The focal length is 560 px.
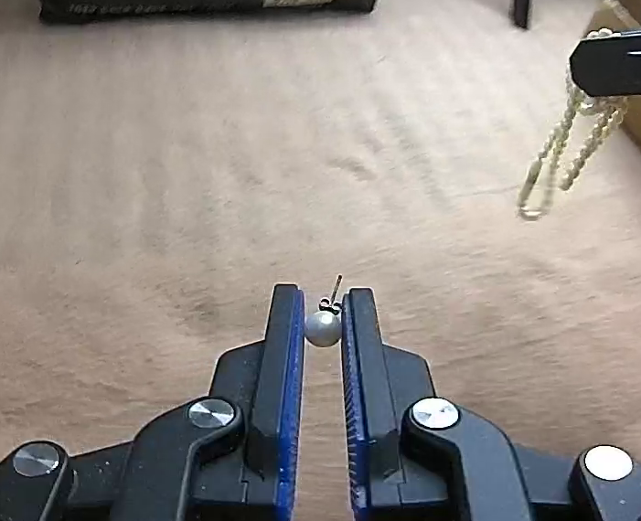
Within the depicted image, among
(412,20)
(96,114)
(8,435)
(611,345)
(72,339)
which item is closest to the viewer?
(8,435)

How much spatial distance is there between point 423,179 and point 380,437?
20.3 centimetres

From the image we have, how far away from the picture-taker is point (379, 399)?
0.084m

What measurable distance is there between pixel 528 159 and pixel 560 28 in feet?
0.558

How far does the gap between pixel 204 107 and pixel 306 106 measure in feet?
0.177

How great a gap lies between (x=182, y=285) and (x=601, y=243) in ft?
0.638

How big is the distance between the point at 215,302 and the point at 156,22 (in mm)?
205

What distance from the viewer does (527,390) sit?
20.6 cm

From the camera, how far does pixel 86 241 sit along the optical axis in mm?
223

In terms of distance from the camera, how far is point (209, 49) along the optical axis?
12.19 inches

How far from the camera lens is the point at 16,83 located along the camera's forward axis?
0.274 meters

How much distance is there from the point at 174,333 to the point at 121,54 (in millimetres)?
183

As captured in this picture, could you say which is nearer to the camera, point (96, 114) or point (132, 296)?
point (132, 296)

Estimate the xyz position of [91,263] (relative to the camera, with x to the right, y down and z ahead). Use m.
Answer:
(-0.093, 0.004, 0.218)

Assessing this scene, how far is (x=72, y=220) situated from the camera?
0.748ft

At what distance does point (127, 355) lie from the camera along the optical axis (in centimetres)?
19.8

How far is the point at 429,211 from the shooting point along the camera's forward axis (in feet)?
0.834

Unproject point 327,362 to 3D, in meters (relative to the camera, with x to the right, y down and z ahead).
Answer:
(0.003, 0.038, 0.208)

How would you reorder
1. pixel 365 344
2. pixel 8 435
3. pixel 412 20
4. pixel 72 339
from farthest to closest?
pixel 412 20, pixel 72 339, pixel 8 435, pixel 365 344

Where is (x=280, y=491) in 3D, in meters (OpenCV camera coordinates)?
(-0.005, 0.031, 0.070)

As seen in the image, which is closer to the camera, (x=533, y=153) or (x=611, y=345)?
(x=611, y=345)

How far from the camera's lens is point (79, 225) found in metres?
0.227

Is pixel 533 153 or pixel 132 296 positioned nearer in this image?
pixel 132 296
